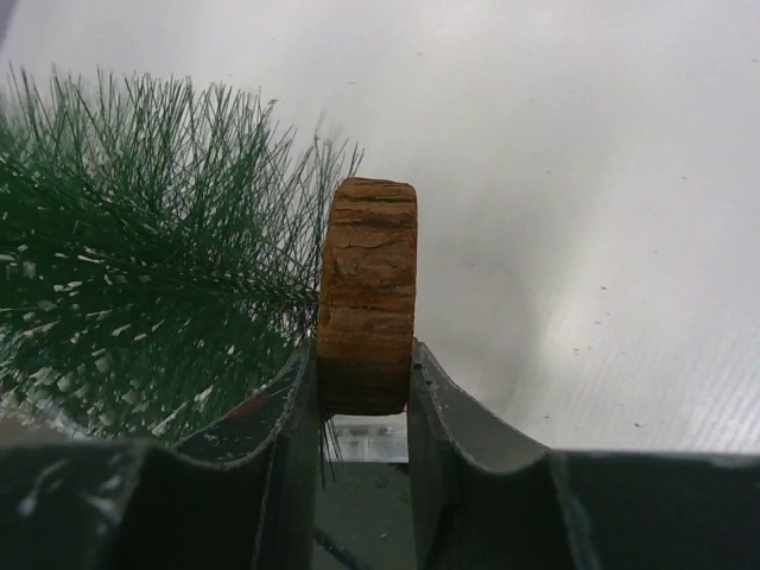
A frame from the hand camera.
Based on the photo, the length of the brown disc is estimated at 7.0 centimeters.
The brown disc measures 2.5 centimeters across.
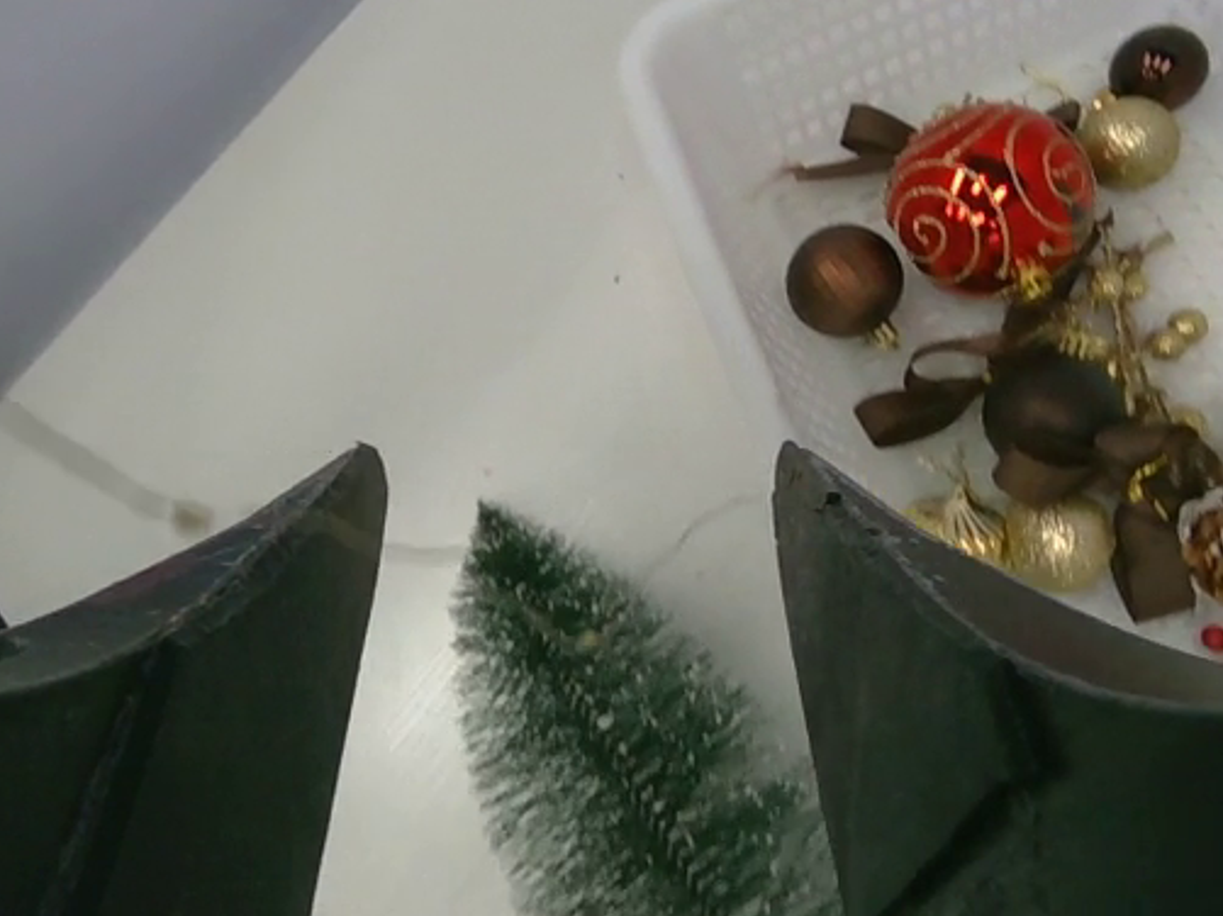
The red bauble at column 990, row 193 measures 7.0 centimeters across.
